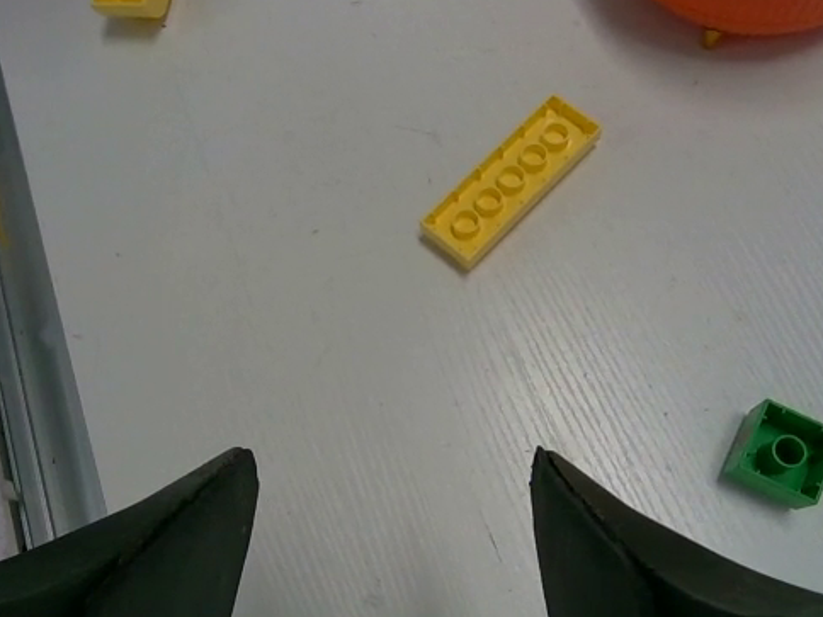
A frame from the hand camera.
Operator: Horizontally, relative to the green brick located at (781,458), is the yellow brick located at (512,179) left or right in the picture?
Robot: left
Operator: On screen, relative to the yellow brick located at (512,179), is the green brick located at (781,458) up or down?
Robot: down
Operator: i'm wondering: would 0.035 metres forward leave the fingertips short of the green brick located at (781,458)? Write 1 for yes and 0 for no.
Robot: 1
